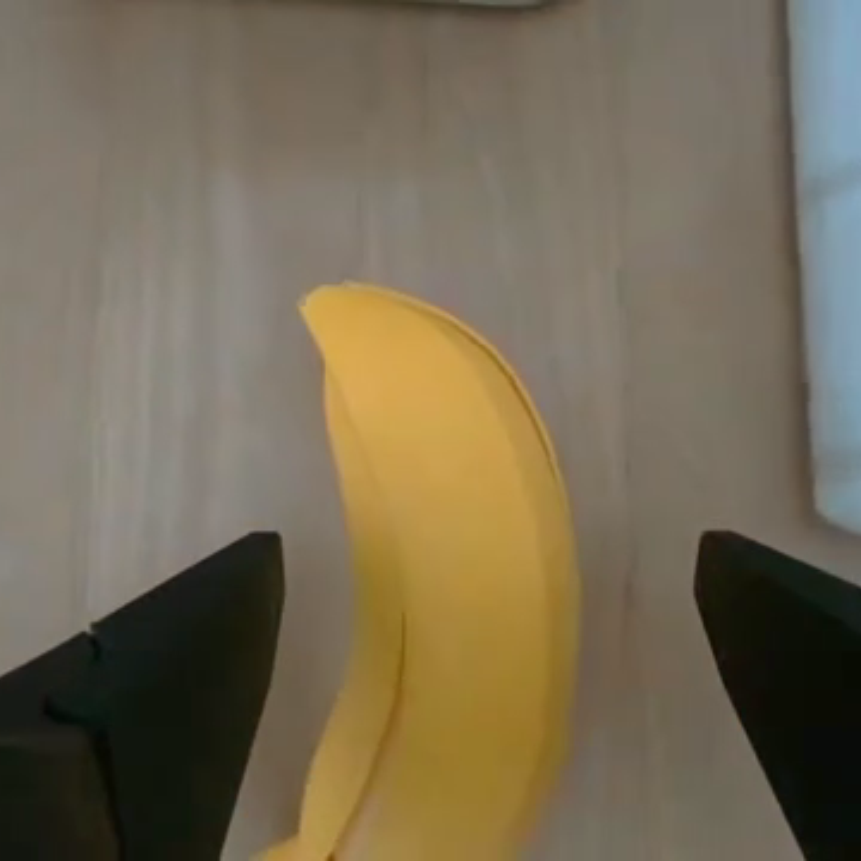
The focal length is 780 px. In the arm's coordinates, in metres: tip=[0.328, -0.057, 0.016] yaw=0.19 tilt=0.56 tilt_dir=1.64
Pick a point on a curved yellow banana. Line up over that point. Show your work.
Curved yellow banana: at (458, 575)
Going straight down, the gripper lands at: (499, 572)
Gap right in the picture ≈ -0.006 m
Gap up in the picture ≈ -0.001 m
Picture right, in the arm's axes = (cos(yaw), sin(yaw)) = (cos(0.19), sin(0.19)) = (0.982, 0.189)
Picture up, in the arm's axes = (-sin(yaw), cos(yaw)) = (-0.189, 0.982)
Move = gap right * picture right + gap up * picture up = -0.006 * (0.982, 0.189) + (-0.001) * (-0.189, 0.982) = (-0.006, -0.002) m
Target = tip + move = (0.328, -0.057) + (-0.006, -0.002) = (0.322, -0.059) m
Length of the move = sqrt((-0.006)^2 + (-0.002)^2) = 0.006 m
Lined up already (within 0.02 m)? 0.006 < 0.02, so yes
